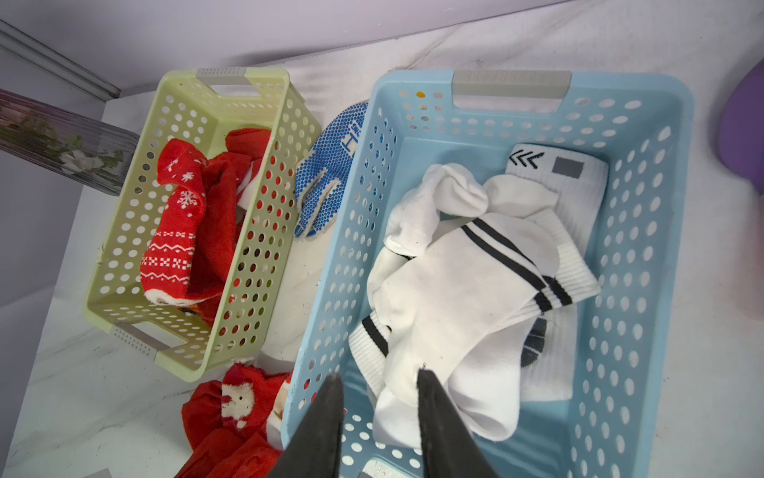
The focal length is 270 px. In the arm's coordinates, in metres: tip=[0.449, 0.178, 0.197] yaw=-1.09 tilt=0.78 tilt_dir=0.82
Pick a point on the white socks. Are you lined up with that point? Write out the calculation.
White socks: at (455, 290)
Where the gripper would land if it went straight down: (424, 348)
Offset right in the image ≈ 0.024 m
Offset up in the image ≈ 0.037 m
Image right, in the arm's axes = (cos(yaw), sin(yaw)) = (cos(-1.09), sin(-1.09)) = (0.462, -0.887)
Image up, in the arm's axes = (-sin(yaw), cos(yaw)) = (0.887, 0.462)
Move = offset right · image right + offset up · image up = 0.024 · (0.462, -0.887) + 0.037 · (0.887, 0.462) = (0.044, -0.004) m
Goal = tip + move = (0.449, 0.178) + (0.044, -0.004) = (0.493, 0.174) m
Distance to move = √(0.044² + (-0.004)²) = 0.044 m
Lined up (within 0.02 m)? 0.044 ≥ 0.02, so no
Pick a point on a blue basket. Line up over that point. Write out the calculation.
Blue basket: at (644, 249)
Where the gripper would land if it went straight down: (424, 348)
Offset right in the image ≈ 0.139 m
Offset up in the image ≈ 0.059 m
Image right, in the arm's axes = (cos(yaw), sin(yaw)) = (cos(-1.09), sin(-1.09)) = (0.462, -0.887)
Image up, in the arm's axes = (-sin(yaw), cos(yaw)) = (0.887, 0.462)
Move = offset right · image right + offset up · image up = 0.139 · (0.462, -0.887) + 0.059 · (0.887, 0.462) = (0.117, -0.096) m
Goal = tip + move = (0.449, 0.178) + (0.117, -0.096) = (0.566, 0.082) m
Distance to move = √(0.117² + (-0.096)²) = 0.151 m
Lined up before the move (within 0.02 m)? 0.151 ≥ 0.02, so no
